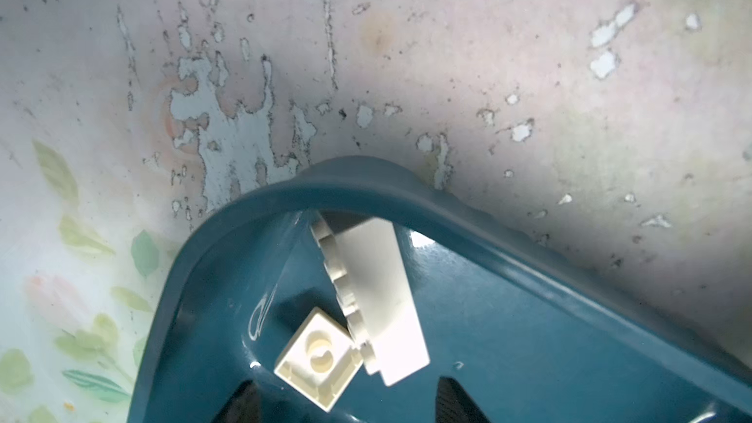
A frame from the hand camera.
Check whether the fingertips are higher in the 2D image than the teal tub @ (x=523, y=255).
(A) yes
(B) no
B
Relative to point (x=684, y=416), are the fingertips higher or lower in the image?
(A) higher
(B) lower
A
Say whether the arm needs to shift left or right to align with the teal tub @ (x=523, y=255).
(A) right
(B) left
A
